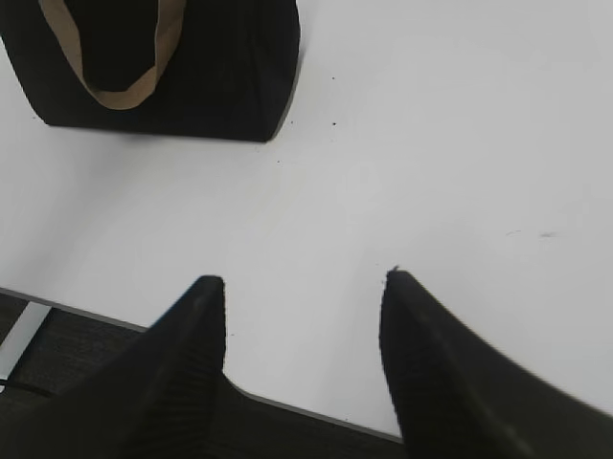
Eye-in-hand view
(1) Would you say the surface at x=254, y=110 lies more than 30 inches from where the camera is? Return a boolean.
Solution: false
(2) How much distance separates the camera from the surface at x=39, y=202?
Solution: 44.7 centimeters
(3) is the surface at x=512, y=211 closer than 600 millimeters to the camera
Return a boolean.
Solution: true
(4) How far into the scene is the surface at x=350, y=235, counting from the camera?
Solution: 38.7 centimeters
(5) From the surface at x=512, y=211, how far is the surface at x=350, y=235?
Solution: 13.5 centimeters
